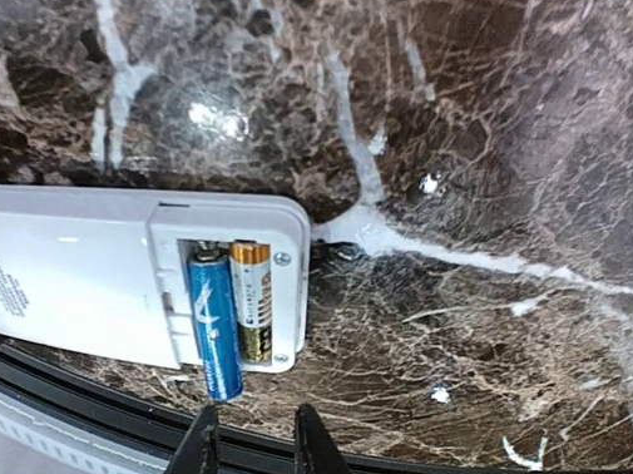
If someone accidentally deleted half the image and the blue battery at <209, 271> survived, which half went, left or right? Right
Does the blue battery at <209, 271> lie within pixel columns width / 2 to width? No
